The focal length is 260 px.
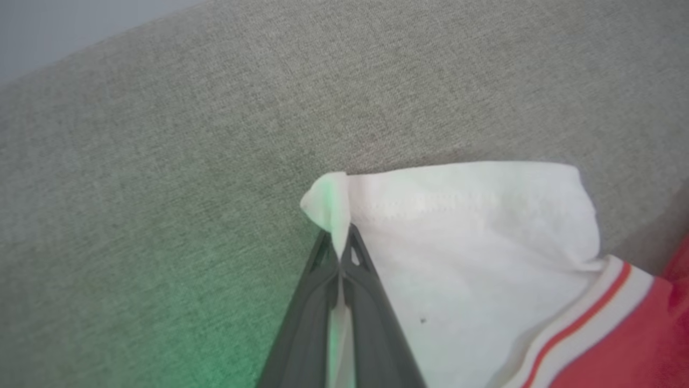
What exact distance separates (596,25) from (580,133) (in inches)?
2.99

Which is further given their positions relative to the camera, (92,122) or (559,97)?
(559,97)

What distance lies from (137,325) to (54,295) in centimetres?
2.9

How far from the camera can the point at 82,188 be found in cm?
8.6

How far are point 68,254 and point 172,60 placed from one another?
79 mm

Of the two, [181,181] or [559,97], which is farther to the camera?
[559,97]

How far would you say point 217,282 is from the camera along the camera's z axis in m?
0.089

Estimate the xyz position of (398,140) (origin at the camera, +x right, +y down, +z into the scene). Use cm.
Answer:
(2.2, -2.7, 10.7)

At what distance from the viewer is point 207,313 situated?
8.7 cm

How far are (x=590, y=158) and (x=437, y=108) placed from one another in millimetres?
84

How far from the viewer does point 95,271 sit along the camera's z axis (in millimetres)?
83

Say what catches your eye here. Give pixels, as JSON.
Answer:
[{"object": "white sleeve", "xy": [463, 226]}]

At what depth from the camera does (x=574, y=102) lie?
0.418 feet

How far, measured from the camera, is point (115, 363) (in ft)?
0.264

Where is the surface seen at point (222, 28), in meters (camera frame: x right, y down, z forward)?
(-0.050, -0.073, 0.105)

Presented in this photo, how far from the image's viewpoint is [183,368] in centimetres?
8.4

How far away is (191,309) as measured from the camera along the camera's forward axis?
0.086 metres
